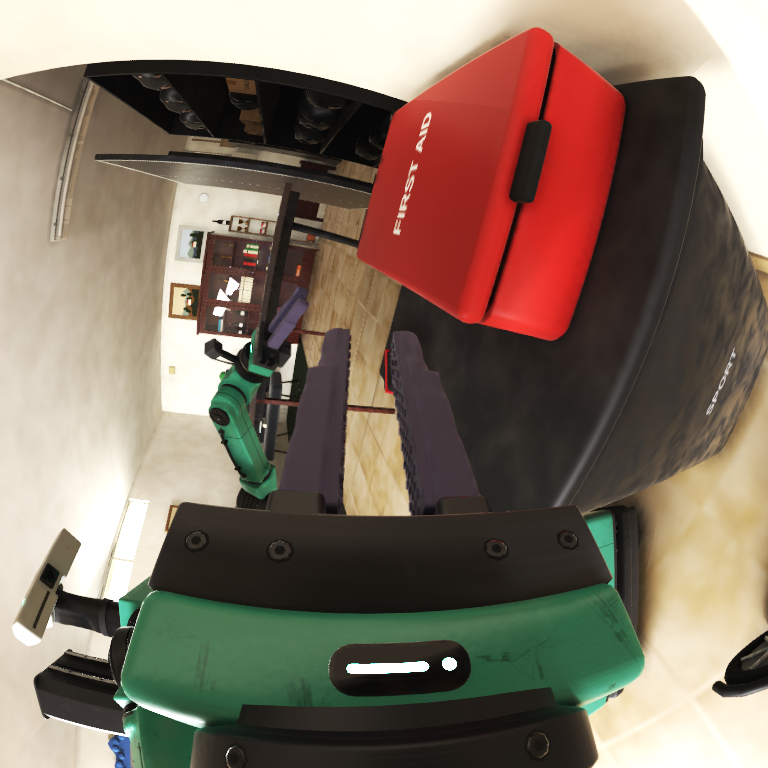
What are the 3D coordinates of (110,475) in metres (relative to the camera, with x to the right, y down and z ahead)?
(-3.340, 1.117, 3.456)

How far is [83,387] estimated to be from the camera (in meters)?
2.693

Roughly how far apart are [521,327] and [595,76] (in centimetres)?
18.2

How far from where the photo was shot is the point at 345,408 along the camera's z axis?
0.390 ft

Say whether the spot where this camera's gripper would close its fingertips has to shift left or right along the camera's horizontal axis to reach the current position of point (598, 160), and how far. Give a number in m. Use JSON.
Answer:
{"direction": "right", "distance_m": 0.142}

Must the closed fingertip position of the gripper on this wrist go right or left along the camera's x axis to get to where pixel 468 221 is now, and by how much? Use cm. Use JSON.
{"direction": "right", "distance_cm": 5.5}

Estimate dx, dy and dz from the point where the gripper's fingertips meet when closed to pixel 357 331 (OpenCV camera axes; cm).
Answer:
(-20.0, -39.1, 263.3)

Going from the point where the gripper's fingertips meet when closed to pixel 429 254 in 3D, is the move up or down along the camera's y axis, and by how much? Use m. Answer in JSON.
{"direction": "up", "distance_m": 0.071}

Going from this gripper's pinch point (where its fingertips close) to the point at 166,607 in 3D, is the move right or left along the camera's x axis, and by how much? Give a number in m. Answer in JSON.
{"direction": "left", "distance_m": 0.027}

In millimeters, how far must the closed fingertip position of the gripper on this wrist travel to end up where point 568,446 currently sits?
149

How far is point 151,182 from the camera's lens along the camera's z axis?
344.2 cm

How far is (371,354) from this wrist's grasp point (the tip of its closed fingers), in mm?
2263

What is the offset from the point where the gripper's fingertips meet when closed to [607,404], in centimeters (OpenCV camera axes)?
(14.2, 3.0, 2.4)

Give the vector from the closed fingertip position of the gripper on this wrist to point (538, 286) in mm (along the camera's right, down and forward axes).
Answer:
(99, -41, 33)

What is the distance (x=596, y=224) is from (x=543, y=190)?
2.01 inches

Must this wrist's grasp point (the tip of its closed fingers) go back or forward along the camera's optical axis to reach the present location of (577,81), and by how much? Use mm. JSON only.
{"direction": "back", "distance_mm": 24}

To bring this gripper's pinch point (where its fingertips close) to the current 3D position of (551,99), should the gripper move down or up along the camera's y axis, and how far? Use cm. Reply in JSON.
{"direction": "up", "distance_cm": 14.5}

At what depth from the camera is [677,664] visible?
40.7cm

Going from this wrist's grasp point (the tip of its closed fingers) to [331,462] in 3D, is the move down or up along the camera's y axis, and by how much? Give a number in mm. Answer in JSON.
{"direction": "down", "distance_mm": 37}

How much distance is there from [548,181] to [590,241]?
0.172ft
